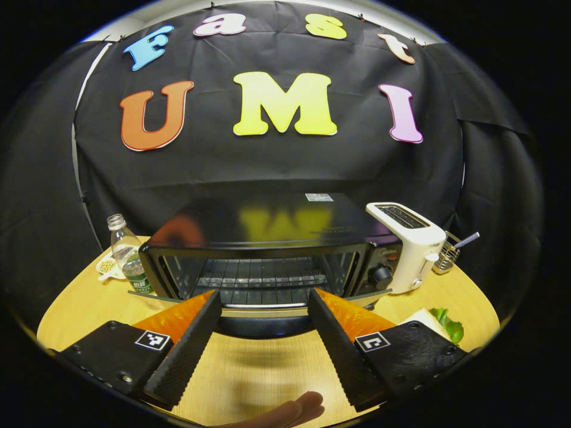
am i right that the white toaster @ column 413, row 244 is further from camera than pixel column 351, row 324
Yes

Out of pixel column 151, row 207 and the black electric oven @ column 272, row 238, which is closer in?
The black electric oven @ column 272, row 238

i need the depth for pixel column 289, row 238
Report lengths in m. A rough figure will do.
Around 0.21 m

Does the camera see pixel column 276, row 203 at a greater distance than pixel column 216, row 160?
No

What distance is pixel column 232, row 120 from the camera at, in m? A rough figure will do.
Around 0.54 m

